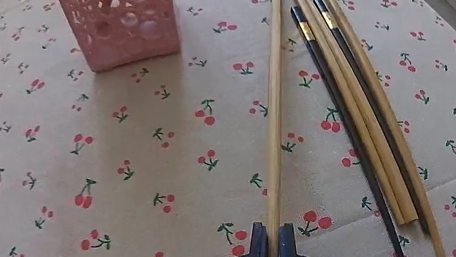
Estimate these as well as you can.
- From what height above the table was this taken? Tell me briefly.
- The lens's height over the table is 16.5 cm.
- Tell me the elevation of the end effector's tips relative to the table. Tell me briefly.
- The fingertips are 3.4 cm off the table.
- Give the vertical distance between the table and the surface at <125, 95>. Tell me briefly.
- Relative to the table, the height of the surface at <125, 95> is 0.0 cm.
